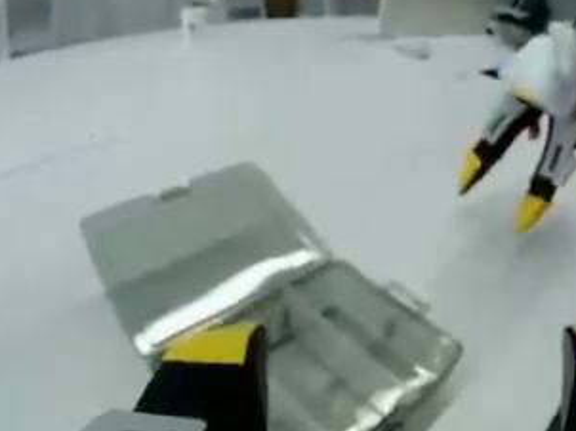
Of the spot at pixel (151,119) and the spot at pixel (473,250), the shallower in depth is the spot at pixel (473,250).
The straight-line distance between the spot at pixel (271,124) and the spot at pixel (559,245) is 426 millimeters.
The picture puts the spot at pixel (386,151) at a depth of 546 millimeters.
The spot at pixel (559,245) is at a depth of 380 millimeters.
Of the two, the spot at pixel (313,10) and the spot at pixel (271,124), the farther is the spot at pixel (313,10).
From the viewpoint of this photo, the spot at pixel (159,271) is 283 millimeters away.
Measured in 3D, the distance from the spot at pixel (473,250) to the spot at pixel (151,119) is 484 millimeters.
